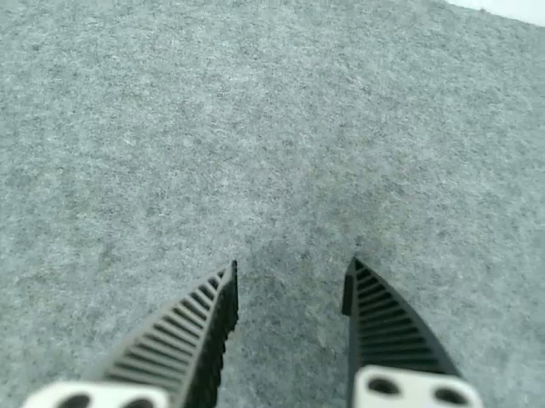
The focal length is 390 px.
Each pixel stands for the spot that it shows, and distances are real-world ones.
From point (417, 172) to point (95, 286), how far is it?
0.161 meters

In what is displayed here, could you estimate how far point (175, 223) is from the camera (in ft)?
0.595

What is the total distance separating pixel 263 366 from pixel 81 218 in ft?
0.334

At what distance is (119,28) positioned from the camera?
0.208m

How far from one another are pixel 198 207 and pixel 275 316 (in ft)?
0.202

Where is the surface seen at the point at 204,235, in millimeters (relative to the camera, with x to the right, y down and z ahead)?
(-28, 17, 181)

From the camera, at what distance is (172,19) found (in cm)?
21.4

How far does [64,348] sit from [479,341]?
17.9 cm

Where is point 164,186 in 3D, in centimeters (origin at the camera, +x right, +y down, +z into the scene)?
(-4.8, -0.6, 18.6)

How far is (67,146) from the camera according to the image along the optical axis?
7.13 inches

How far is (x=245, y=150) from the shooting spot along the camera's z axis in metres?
0.188

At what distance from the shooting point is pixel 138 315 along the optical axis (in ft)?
0.544

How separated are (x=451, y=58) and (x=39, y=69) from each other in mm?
220

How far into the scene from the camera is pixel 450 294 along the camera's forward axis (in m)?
0.178

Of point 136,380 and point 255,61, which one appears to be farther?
point 255,61

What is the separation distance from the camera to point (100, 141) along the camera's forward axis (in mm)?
183

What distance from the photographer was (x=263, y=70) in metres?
0.211

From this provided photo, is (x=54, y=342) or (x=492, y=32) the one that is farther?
(x=492, y=32)

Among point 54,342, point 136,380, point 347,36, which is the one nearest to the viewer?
point 136,380

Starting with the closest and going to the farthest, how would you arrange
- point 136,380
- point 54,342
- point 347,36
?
1. point 136,380
2. point 54,342
3. point 347,36

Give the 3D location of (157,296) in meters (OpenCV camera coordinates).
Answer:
(-0.047, 0.042, 0.169)
